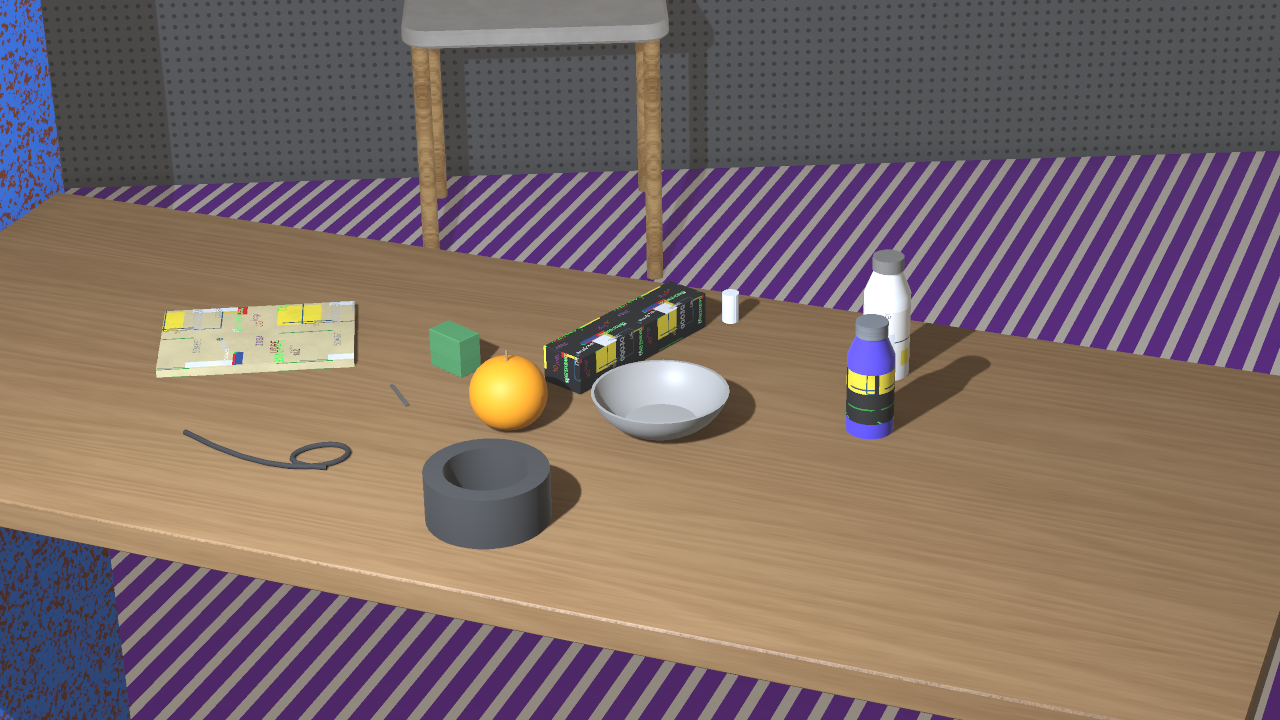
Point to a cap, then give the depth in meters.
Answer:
[730, 306], 2.635 meters

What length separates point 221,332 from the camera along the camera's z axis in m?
2.626

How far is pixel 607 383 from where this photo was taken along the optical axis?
247.1cm

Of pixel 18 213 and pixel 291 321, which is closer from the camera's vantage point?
pixel 291 321

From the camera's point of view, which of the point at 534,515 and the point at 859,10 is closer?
the point at 534,515

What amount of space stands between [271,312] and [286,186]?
2.266 meters

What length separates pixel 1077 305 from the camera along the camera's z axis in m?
4.386

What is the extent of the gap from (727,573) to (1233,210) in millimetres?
2733

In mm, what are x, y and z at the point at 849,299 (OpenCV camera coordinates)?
(352, -102, 4421)

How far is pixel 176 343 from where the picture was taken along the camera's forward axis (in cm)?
260.5

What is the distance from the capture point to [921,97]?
192.59 inches

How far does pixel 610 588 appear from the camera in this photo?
86.60 inches

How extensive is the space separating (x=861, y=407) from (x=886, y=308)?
12.6 cm

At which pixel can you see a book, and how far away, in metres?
[257,339], 2.610 metres

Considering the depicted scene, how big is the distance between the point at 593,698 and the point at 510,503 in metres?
1.176

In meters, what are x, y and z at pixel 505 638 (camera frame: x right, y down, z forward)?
(-0.179, 0.371, 3.507)

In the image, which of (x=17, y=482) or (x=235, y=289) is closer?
(x=17, y=482)

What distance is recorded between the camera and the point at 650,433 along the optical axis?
7.858ft

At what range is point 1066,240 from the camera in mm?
4620
